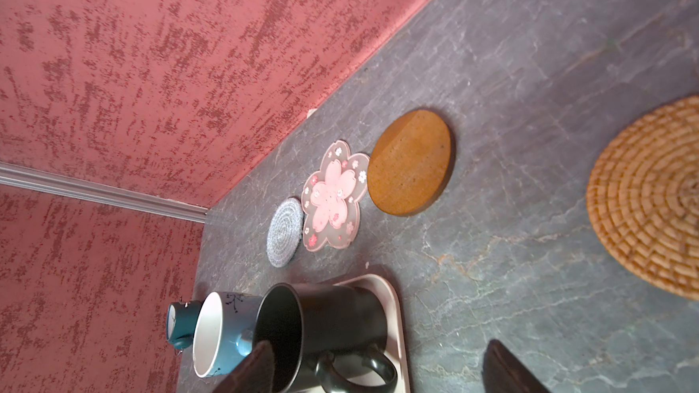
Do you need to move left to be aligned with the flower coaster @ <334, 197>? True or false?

true

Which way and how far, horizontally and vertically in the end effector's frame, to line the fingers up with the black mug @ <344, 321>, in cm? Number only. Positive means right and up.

[-2.7, -9.5]

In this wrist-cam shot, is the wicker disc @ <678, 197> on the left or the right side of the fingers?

right

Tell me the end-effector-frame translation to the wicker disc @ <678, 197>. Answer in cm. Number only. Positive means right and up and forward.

[16.8, 2.6, 7.4]

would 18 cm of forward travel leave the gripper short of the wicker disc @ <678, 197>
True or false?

false

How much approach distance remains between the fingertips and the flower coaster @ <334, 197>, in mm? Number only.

277

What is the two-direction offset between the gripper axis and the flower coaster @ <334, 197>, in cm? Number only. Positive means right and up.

[-5.9, -6.7]

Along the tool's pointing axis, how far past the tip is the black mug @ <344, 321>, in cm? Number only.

10.1

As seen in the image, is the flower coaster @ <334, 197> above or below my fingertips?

above

